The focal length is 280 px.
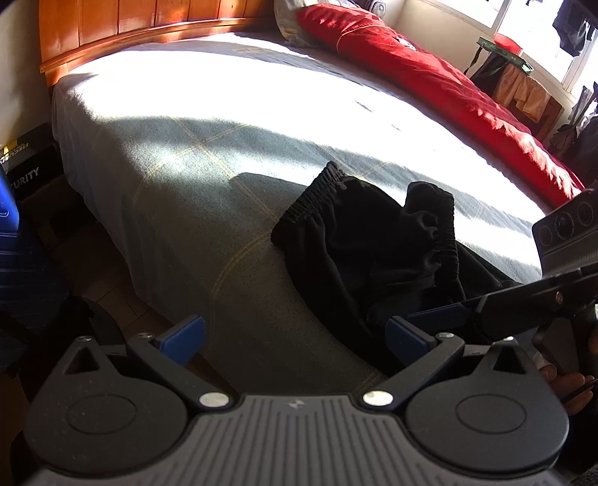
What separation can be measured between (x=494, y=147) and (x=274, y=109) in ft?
2.103

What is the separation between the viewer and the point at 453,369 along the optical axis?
0.246 ft

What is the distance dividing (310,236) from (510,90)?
192.3cm

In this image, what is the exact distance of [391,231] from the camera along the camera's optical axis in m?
0.266

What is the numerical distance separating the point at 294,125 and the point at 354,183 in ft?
0.553

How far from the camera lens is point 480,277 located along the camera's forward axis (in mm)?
272

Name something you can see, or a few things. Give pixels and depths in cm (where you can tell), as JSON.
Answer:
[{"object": "grey-blue bed sheet", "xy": [194, 194], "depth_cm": 26.0}, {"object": "wooden headboard", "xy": [130, 22]}, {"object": "red quilt", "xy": [429, 86], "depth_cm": 64.8}, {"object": "elastic waistband", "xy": [310, 198], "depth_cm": 25.0}]

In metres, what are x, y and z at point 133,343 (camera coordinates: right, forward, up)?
(-0.055, 0.079, -0.030)

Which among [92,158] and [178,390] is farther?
[92,158]

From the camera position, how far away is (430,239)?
0.236 meters

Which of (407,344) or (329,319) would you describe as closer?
(407,344)

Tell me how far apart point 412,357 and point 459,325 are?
8.9 centimetres

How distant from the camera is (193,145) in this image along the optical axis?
29.9 cm

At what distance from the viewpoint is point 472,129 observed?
625 mm

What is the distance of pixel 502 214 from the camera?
422 mm

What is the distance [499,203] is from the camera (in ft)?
1.462

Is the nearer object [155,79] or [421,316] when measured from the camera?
[421,316]

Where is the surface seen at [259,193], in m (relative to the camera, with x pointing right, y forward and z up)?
(-0.037, 0.277, 0.061)
